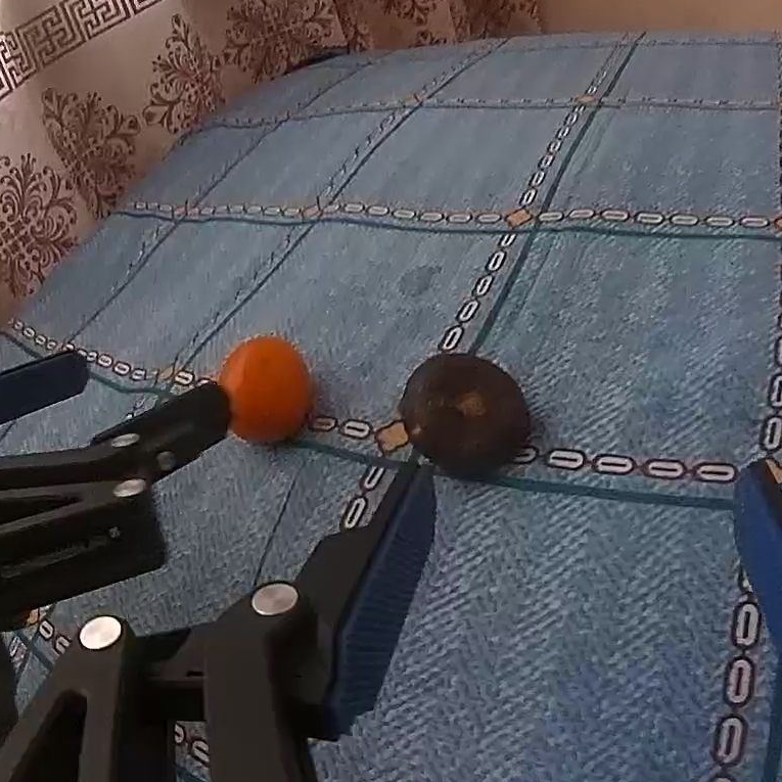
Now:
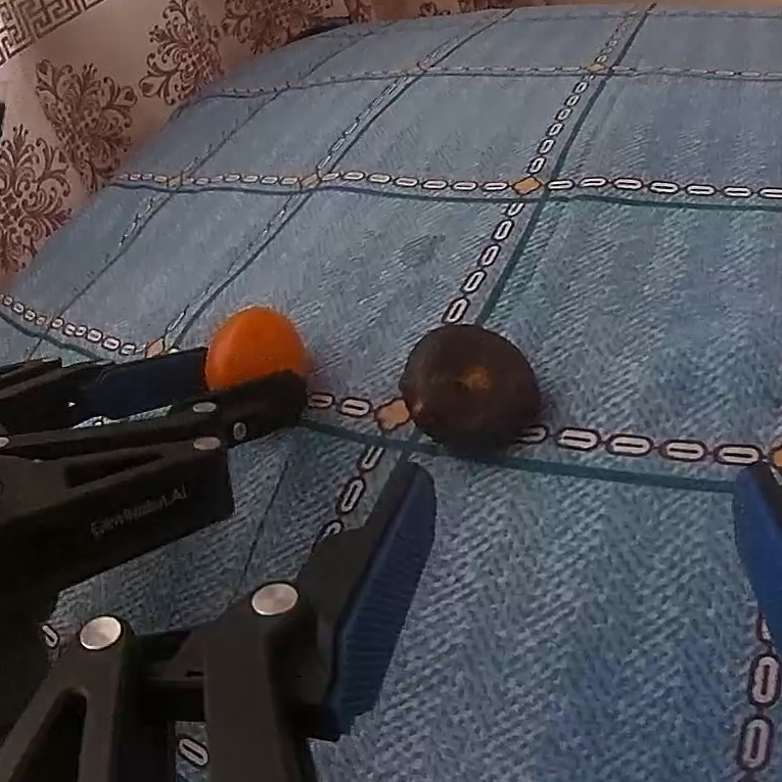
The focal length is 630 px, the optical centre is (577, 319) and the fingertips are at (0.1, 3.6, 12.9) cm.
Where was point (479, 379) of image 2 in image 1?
[473, 404]
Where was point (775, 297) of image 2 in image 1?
[753, 323]
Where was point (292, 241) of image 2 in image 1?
[296, 271]
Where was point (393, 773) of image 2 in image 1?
[392, 769]
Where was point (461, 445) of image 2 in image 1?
[457, 466]
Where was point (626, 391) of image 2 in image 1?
[611, 413]
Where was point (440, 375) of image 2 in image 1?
[436, 400]
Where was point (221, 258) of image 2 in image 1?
[227, 287]
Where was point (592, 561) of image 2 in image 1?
[578, 572]
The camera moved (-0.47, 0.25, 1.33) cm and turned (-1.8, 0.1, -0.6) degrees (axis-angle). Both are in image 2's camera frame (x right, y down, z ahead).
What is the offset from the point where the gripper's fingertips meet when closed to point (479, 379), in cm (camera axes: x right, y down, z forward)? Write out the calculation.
Same point in image 1: (473, 404)
Lens distortion: small
Without the rotation = (473, 404) rotated by (1.8, -0.1, 0.6) degrees = (471, 383)
Disparity in x = 471 - 479 = -8 px, too small to triangulate
Depth by eye ≈ 17.9 cm
Right of the camera = (x - centre x) × depth / focal length = (479 - 577) × 17.9 / 630 = -2.8 cm
Down from the camera = (y - centre y) × depth / focal length = (379 - 319) × 17.9 / 630 = 1.7 cm
From the fingertips = (right, down, depth) - fingertips = (-2.8, 1.7, 17.9) - (0.1, 3.6, 12.9) = (-2.9, -1.9, 5.0) cm
Would the fingertips close on that exact spot? no
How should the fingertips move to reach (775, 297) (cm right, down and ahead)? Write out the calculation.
Same point in image 1: (753, 323)
Lens distortion: too large to triangulate
Depth by eye ≈ 21.2 cm
Right of the camera ≈ 6.9 cm
Down from the camera ≈ -0.8 cm
From the fingertips = (right, down, depth) - fingertips = (6.9, -0.8, 21.2) - (0.1, 3.6, 12.9) = (6.8, -4.4, 8.3) cm
Would the fingertips close on that exact spot? no
